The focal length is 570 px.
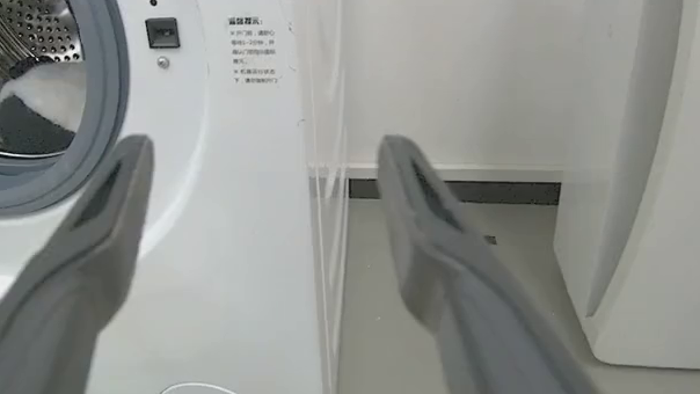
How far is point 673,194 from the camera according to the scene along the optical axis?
0.591 m

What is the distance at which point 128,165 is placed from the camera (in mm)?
95

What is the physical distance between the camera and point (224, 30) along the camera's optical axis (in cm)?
35.3

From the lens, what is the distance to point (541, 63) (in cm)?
89.7

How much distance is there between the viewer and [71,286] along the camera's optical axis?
76 millimetres

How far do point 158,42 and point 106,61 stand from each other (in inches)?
1.79

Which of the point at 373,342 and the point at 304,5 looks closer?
the point at 304,5

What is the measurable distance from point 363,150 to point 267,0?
669 millimetres

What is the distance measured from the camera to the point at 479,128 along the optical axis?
97.0 cm

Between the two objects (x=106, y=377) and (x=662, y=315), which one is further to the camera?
(x=662, y=315)

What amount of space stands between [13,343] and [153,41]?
35.0 cm

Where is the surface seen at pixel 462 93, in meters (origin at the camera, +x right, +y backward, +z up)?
(0.177, -0.937, 0.168)

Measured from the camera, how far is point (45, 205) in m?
0.468

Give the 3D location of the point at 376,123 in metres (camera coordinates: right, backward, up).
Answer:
(0.042, -0.977, 0.126)

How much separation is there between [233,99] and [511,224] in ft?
2.347

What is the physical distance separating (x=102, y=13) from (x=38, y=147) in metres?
0.281

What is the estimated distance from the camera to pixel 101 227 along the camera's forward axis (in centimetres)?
8.3

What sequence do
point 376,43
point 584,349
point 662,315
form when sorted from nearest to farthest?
point 662,315 < point 584,349 < point 376,43

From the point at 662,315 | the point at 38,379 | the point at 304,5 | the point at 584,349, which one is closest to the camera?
the point at 38,379

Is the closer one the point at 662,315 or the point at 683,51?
the point at 683,51

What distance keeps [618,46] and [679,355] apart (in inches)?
14.57

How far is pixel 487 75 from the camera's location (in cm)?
91.6

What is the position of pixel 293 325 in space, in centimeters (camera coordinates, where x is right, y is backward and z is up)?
(-4.9, -49.8, -10.7)
